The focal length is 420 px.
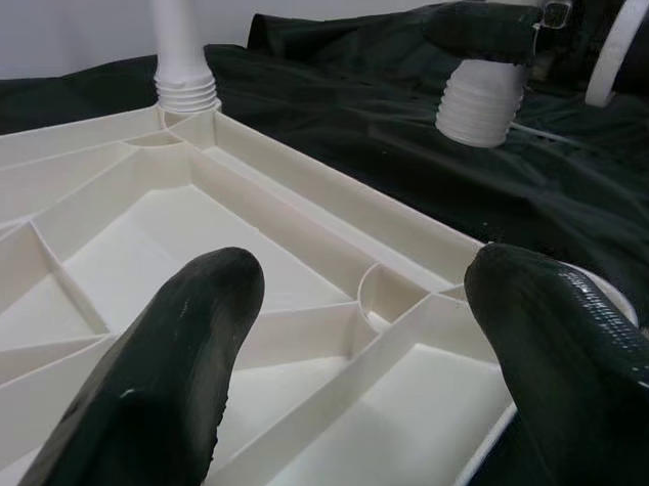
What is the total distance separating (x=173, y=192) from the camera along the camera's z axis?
280mm

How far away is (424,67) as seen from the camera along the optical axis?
0.535 metres

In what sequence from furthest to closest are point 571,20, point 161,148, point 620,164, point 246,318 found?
1. point 620,164
2. point 161,148
3. point 571,20
4. point 246,318

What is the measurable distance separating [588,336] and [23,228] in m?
0.224

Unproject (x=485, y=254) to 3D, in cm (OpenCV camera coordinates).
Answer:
(3.6, 0.2, 9.3)

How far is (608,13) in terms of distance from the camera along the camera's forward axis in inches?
6.98

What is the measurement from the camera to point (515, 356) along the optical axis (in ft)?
0.253

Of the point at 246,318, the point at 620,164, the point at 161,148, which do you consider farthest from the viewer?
the point at 620,164

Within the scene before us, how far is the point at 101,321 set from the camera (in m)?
0.175

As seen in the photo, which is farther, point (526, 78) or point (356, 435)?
point (526, 78)

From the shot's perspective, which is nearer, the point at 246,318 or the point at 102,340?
the point at 246,318

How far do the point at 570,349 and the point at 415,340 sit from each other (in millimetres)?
115

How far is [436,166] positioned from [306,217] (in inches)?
5.98

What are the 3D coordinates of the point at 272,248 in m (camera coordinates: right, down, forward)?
(-0.029, 0.003, 0.239)

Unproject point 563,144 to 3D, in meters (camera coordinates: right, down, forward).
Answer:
(0.229, -0.094, 0.397)

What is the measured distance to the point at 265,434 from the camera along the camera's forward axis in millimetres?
129

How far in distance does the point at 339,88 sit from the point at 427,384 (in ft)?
1.311

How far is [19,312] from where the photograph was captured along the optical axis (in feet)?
0.620

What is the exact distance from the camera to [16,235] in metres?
0.192

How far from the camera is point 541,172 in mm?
341

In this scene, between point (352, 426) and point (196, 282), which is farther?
point (352, 426)

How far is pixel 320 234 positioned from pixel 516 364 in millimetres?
144

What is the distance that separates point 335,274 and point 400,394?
0.233 feet
